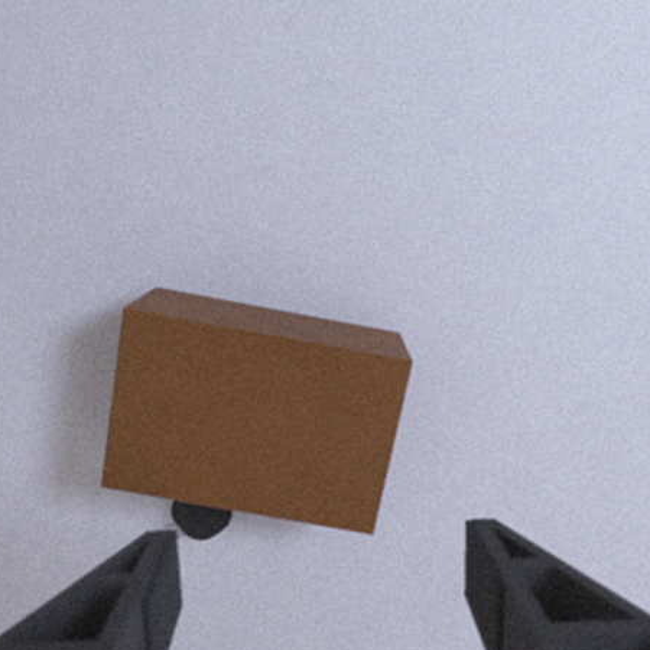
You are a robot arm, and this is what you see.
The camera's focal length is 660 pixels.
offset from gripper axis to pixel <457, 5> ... 51 mm right, 130 mm up
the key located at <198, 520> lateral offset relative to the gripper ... 50 mm left
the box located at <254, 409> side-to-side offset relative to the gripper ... 21 mm left
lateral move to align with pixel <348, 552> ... 14 mm right
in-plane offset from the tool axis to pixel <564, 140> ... 93 mm right, 83 mm up
